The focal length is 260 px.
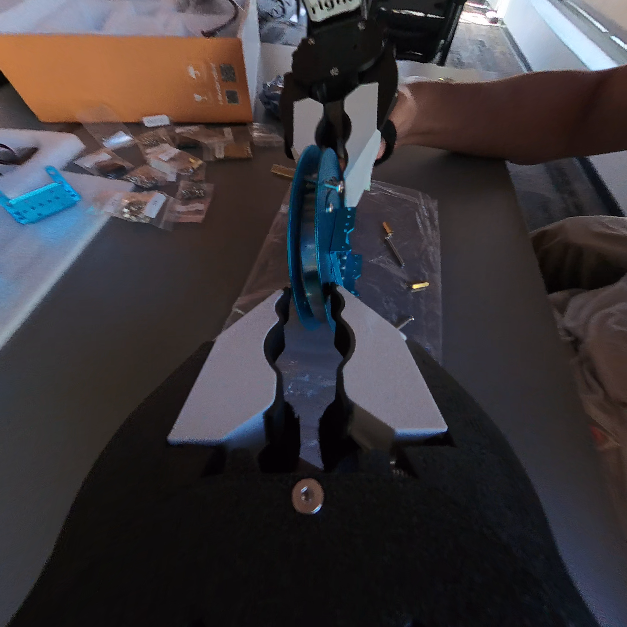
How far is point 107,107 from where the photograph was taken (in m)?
0.338

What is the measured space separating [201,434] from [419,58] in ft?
8.293

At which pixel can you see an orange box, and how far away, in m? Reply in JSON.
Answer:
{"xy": [129, 78], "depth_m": 0.324}

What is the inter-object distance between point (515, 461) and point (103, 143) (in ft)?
1.588

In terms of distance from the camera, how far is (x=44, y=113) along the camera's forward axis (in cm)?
34.8

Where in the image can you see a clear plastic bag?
[400, 237]

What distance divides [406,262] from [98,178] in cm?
35.2

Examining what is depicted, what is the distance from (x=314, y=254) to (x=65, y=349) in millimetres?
209

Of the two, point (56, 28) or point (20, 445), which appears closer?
point (20, 445)

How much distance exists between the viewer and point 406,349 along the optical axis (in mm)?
91

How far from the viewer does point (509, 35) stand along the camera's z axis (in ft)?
10.647

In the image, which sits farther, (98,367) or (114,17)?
(114,17)

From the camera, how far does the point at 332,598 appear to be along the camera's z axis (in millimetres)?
39

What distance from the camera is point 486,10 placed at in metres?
3.702

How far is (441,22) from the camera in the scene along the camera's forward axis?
1572 mm

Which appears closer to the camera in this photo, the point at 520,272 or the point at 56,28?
the point at 520,272

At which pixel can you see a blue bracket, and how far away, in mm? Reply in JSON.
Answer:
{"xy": [37, 200], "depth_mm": 248}

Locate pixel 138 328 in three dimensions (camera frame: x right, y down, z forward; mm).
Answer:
(-141, 12, 212)

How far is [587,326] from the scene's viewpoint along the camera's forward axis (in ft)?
1.107

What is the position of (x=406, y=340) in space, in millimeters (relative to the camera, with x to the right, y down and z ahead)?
(34, 10, 95)
